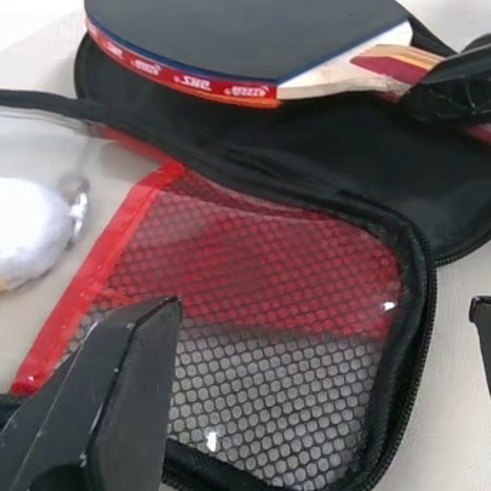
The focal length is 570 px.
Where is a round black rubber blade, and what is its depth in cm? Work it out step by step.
Location: (227, 14)
Edges: (85, 4), (387, 28)
Apparent size = √((387 − 85)² + (28 − 4)²) = 303 px
Real size ≈ 14.1 cm
Depth = focal length × real size / apparent size = 570 × 14.1 / 303 = 26.5 cm
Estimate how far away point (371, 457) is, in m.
0.160
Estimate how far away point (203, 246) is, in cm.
20.2
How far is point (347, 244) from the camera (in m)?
0.204
